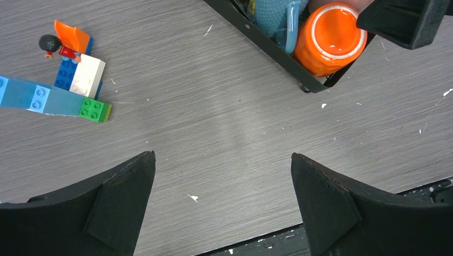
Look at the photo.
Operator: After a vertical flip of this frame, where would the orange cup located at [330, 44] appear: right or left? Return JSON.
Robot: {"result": "right"}
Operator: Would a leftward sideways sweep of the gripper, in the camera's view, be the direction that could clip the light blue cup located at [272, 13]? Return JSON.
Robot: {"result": "no"}
